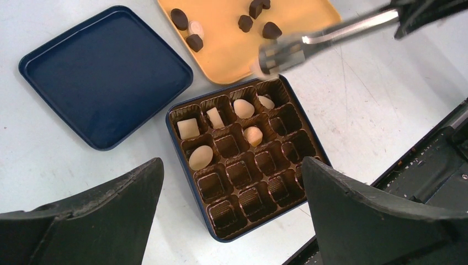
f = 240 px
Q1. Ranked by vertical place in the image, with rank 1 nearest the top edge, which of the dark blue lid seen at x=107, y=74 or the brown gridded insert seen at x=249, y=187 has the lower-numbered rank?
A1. the dark blue lid

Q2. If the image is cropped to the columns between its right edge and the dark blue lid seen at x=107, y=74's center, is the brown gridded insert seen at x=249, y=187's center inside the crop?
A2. yes

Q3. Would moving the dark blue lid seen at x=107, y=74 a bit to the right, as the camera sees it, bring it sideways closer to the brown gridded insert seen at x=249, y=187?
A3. yes

